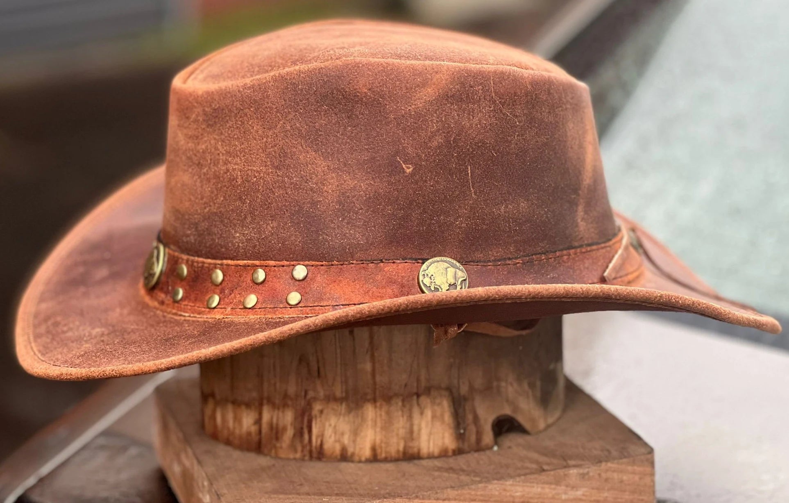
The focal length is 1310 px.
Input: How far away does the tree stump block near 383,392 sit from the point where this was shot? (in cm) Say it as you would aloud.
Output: sixty centimetres
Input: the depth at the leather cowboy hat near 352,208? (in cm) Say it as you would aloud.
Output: fifty-five centimetres
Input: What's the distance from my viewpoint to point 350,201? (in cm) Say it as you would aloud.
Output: fifty-five centimetres
